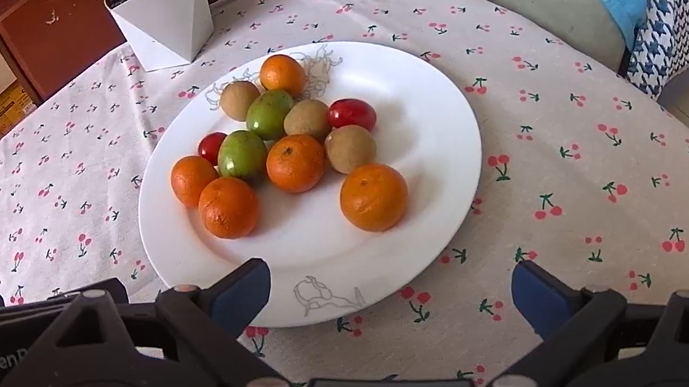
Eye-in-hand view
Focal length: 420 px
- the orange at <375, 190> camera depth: 7.5 in
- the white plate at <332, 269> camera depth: 7.5 in
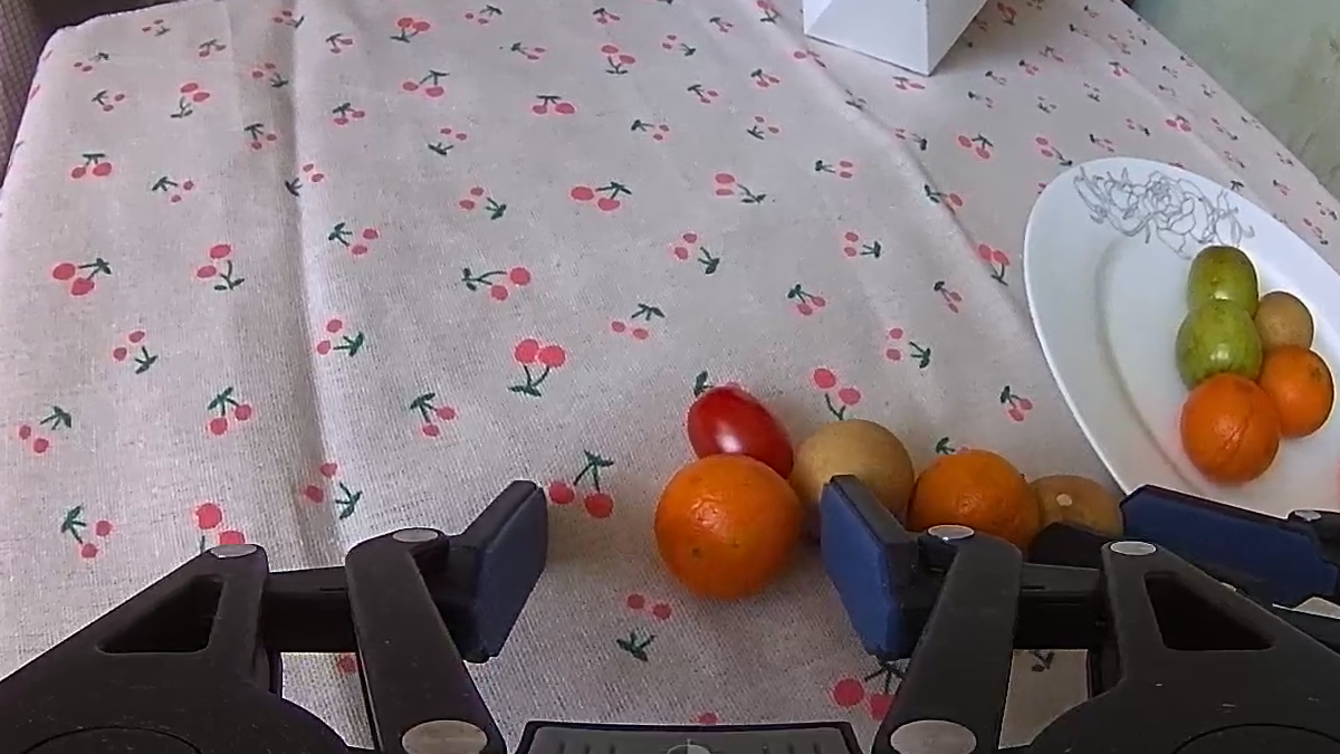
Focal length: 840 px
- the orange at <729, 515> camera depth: 6.1 in
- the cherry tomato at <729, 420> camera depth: 7.2 in
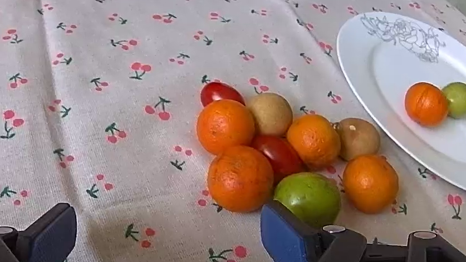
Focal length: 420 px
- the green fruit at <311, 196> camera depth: 6.9 in
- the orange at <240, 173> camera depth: 7.2 in
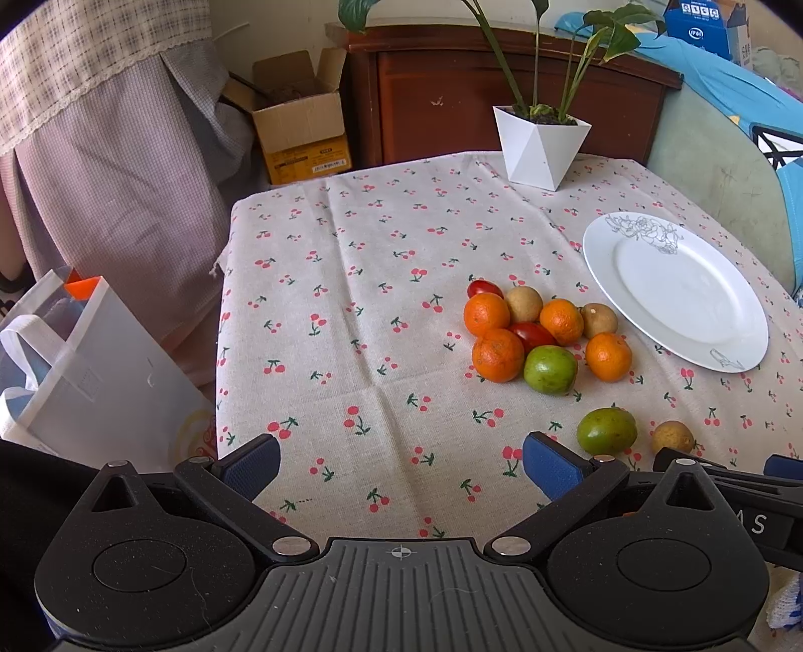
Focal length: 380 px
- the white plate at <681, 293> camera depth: 10.4 in
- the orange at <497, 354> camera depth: 8.1 in
